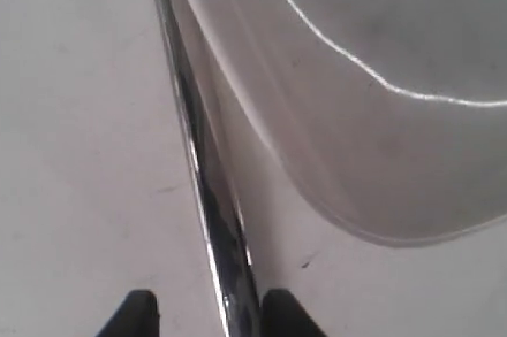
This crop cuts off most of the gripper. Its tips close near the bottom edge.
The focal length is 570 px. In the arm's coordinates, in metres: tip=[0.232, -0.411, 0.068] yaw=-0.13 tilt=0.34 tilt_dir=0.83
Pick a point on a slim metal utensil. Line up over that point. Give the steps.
Slim metal utensil: at (210, 194)
Where the gripper would land: (185, 291)
Offset right in the image ≈ 0.007 m
Offset up in the image ≈ 0.026 m
Image right, in the arm's axes = (cos(yaw), sin(yaw)) = (cos(-0.13), sin(-0.13)) = (0.992, -0.130)
Image up, in the arm's axes = (-sin(yaw), cos(yaw)) = (0.130, 0.992)
Move = offset right × image right + offset up × image up = 0.007 × (0.992, -0.130) + 0.026 × (0.130, 0.992) = (0.010, 0.025) m
Target = tip + move = (0.232, -0.411) + (0.010, 0.025) = (0.242, -0.386) m
Distance to move = √(0.010² + 0.025²) = 0.027 m
Lined up before moving (within 0.02 m)? 0.027 ≥ 0.02, so no
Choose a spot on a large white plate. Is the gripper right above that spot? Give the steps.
Large white plate: at (388, 81)
Where the gripper would land: (185, 291)
Offset right in the image ≈ 0.054 m
Offset up in the image ≈ 0.056 m
Image right, in the arm's axes = (cos(yaw), sin(yaw)) = (cos(-0.13), sin(-0.13)) = (0.992, -0.130)
Image up, in the arm's axes = (-sin(yaw), cos(yaw)) = (0.130, 0.992)
Move = offset right × image right + offset up × image up = 0.054 × (0.992, -0.130) + 0.056 × (0.130, 0.992) = (0.061, 0.049) m
Target = tip + move = (0.232, -0.411) + (0.061, 0.049) = (0.293, -0.362) m
Distance to move = √(0.061² + 0.049²) = 0.078 m
Lined up (within 0.02 m)? 0.078 ≥ 0.02, so no
